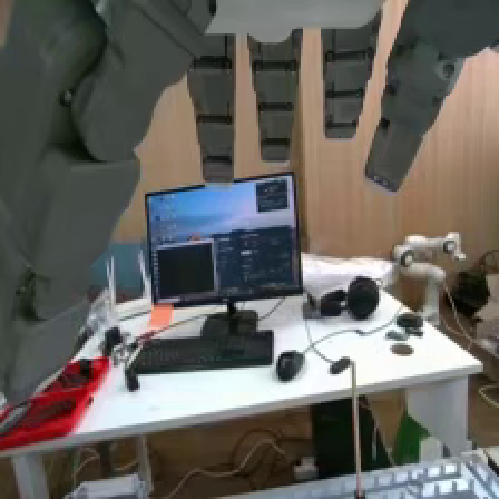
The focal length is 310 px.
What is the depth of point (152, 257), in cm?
112.3
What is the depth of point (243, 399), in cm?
75.7
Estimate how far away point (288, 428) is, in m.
1.819
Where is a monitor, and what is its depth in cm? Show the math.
Pixel: (239, 241)
Edges: (151, 248), (297, 235)
Span in pixels = sqrt((297 - 151)**2 + (248 - 235)**2) = 147 px
Actual span ~ 53.4 cm
Depth = focal length * actual span / span in pixels = 310 * 53.4 / 147 = 112.6 cm
